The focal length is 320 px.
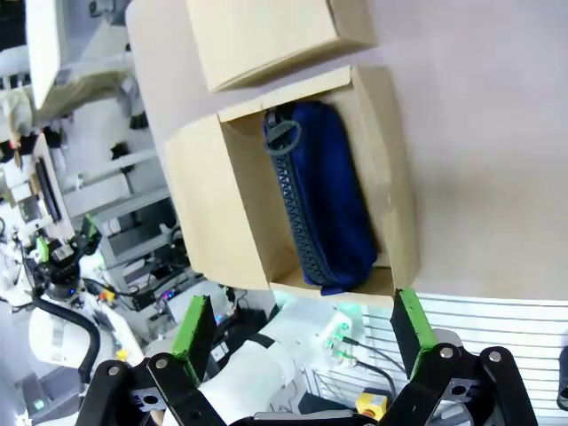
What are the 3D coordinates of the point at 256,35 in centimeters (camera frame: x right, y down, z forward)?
(-2.5, -17.2, 26.7)

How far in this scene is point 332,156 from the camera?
0.986ft

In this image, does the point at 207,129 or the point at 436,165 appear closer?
the point at 436,165

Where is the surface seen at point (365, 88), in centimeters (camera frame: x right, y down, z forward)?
(6.8, -11.0, 24.8)

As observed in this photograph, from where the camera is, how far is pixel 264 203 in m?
0.370

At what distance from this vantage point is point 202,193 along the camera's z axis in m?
0.374

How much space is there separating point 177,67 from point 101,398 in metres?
0.484

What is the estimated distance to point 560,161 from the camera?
0.228 meters

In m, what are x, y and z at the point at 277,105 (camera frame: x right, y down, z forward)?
(-0.006, -0.109, 0.293)

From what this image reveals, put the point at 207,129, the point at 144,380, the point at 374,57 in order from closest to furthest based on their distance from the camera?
the point at 144,380 → the point at 374,57 → the point at 207,129

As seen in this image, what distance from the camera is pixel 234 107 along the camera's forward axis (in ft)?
1.018

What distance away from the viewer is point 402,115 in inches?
12.09

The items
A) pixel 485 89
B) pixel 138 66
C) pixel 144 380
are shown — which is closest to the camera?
pixel 144 380

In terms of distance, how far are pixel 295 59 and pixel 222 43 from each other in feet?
0.266

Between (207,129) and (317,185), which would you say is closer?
(317,185)

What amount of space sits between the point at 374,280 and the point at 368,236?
47 mm

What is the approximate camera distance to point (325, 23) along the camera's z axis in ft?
0.762

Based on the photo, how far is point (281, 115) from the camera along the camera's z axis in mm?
297

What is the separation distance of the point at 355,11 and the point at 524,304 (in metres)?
0.359

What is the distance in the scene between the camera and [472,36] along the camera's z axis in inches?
9.40

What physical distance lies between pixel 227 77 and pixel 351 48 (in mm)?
130

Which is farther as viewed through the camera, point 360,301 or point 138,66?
point 138,66

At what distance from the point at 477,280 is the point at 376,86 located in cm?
23.3
